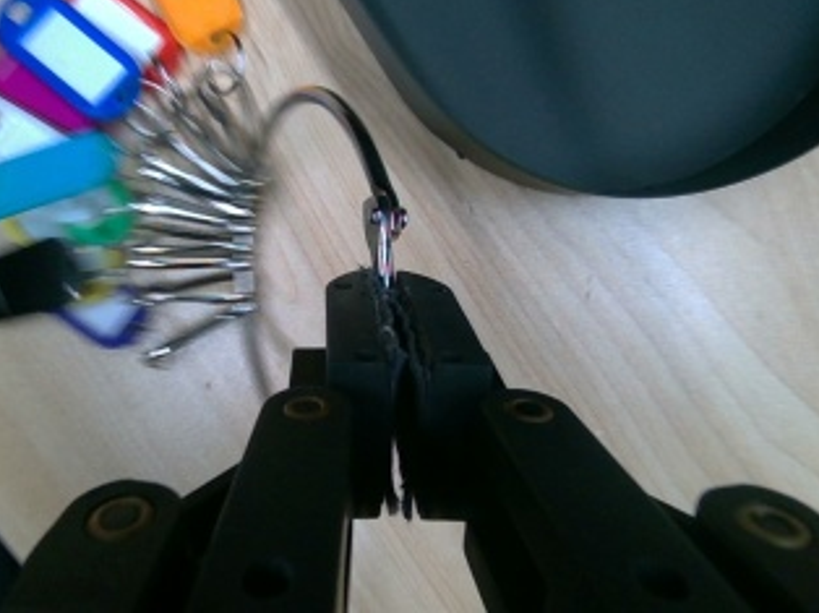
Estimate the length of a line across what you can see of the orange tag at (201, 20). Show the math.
Physical size ≈ 2.2 cm
Opposite edges: (165, 20), (241, 20)
Size in the image = 241 - 165 = 76 px
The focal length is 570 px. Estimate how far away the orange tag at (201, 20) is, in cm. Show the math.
Distance from the camera = focal length * physical size / size in the image = 570 * 2.2 / 76 = 16.5 cm
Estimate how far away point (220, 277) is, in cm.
18.4
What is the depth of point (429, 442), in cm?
8.0
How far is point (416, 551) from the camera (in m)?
0.204
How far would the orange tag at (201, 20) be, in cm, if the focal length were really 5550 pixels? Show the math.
Distance from the camera = focal length * physical size / size in the image = 5550 * 2.2 / 76 = 160.7 cm
